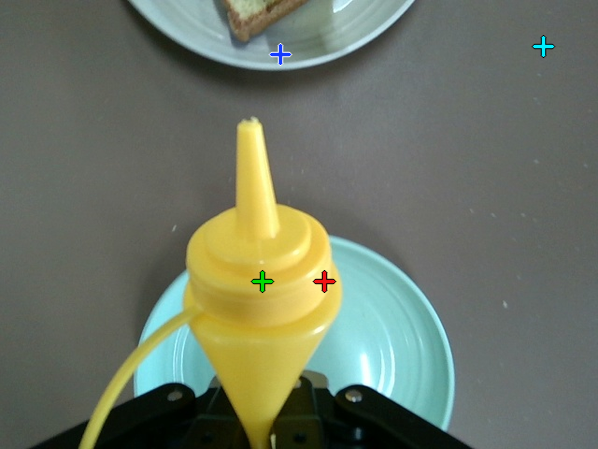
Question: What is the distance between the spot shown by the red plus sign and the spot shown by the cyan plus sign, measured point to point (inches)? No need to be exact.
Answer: 9 inches

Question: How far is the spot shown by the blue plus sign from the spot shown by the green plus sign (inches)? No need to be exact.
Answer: 7 inches

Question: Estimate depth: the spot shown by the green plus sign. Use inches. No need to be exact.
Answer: 4 inches

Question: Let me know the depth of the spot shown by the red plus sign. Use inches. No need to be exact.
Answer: 4 inches

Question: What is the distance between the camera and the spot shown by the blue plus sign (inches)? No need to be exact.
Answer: 8 inches

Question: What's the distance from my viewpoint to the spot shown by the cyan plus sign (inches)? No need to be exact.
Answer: 9 inches

